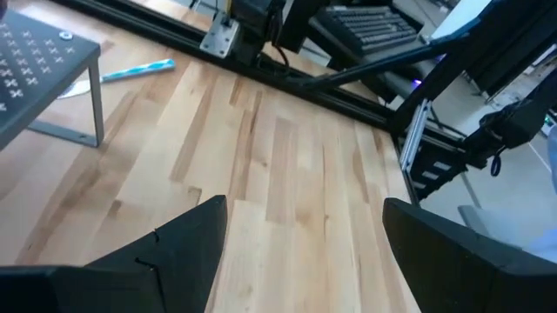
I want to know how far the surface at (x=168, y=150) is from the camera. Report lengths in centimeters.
Approximately 37.4 centimeters.
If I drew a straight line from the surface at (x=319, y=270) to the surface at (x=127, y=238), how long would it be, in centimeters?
Approximately 22.4 centimeters.
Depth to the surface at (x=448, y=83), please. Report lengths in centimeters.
Approximately 53.9 centimeters.
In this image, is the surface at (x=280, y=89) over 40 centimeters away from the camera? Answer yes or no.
Yes.
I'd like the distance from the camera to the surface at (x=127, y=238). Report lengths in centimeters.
Approximately 28.7 centimeters.
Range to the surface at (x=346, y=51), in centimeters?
Approximately 68.3 centimeters.
